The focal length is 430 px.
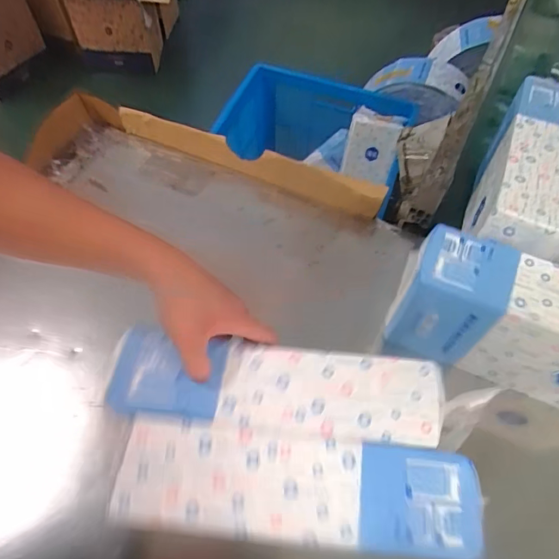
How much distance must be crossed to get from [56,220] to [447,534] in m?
0.420

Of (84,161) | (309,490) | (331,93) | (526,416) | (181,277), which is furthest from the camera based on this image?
(331,93)

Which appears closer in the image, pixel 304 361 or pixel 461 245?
pixel 304 361

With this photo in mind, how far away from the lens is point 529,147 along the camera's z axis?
57.3cm

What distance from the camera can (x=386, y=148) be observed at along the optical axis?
1393 millimetres

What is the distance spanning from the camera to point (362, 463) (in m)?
0.364

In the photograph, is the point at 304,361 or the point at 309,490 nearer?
the point at 309,490

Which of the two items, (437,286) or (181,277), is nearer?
(181,277)

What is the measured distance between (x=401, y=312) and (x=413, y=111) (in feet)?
3.584

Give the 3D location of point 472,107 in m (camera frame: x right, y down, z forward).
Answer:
(0.395, -0.339, 0.930)

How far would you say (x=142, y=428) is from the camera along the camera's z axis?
0.377 m

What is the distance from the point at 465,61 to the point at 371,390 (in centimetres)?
171.4

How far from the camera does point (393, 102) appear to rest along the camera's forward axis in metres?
1.455

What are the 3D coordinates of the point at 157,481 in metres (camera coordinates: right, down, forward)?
(-0.105, 0.176, 0.355)

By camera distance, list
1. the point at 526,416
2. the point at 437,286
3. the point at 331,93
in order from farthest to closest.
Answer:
the point at 331,93 → the point at 526,416 → the point at 437,286

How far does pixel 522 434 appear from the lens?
629 mm

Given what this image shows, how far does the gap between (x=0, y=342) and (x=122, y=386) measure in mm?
297

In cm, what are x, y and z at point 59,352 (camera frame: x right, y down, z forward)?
(-30.2, 10.4, 59.2)

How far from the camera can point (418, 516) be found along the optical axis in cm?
34.0

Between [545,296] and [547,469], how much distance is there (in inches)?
14.94

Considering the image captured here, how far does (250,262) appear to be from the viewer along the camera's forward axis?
71.1 centimetres

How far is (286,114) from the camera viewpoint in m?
1.556

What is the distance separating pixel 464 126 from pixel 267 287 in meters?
0.512
